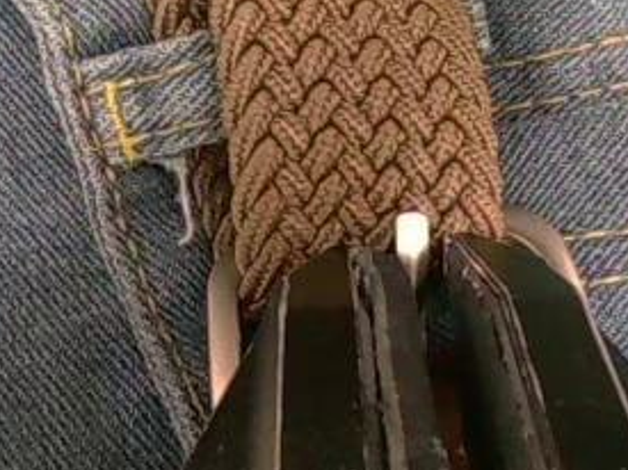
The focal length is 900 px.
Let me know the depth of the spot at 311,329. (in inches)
It's roughly 2.9 inches from the lens.
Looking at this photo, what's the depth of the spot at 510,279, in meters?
The spot at 510,279 sits about 0.081 meters away.
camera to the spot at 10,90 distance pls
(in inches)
4.6 inches, roughly.
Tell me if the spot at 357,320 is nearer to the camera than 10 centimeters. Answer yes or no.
yes
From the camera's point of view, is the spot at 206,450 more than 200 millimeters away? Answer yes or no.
no
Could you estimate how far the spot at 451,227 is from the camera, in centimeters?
Estimated at 9.8 centimeters.
